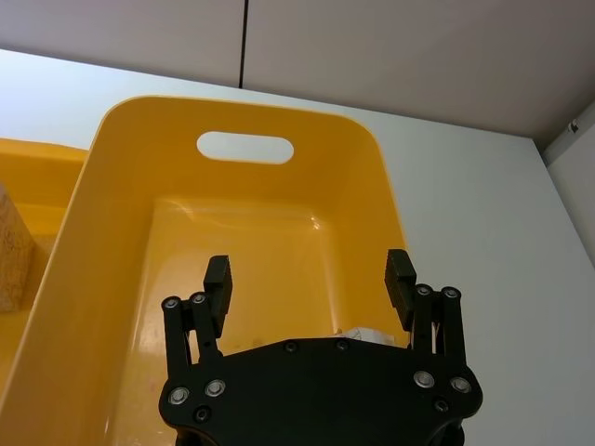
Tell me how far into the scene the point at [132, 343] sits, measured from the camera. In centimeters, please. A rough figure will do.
27 cm
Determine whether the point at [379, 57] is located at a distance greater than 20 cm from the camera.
yes
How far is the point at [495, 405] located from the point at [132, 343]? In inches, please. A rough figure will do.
11 in
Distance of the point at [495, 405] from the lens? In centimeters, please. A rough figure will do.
30 cm
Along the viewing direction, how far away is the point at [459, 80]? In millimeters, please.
422 mm
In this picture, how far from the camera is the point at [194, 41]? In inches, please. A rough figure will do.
16 in
